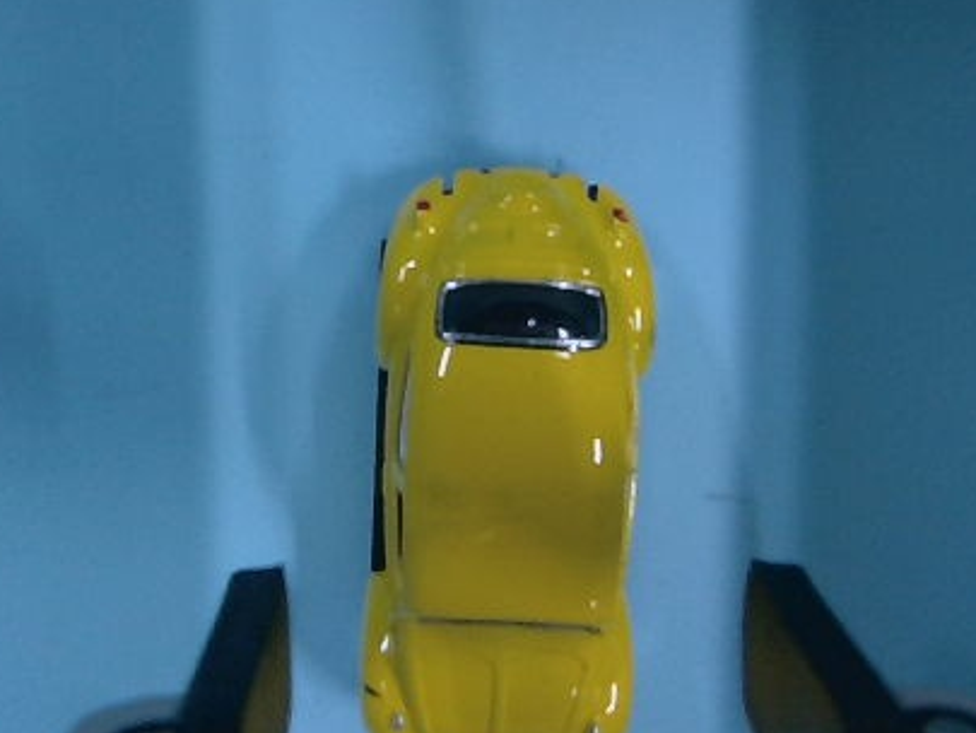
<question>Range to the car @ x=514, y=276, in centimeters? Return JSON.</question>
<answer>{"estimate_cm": 17.5}</answer>
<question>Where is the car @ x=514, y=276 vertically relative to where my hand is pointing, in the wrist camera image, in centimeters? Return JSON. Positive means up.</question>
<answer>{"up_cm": 4.8}</answer>
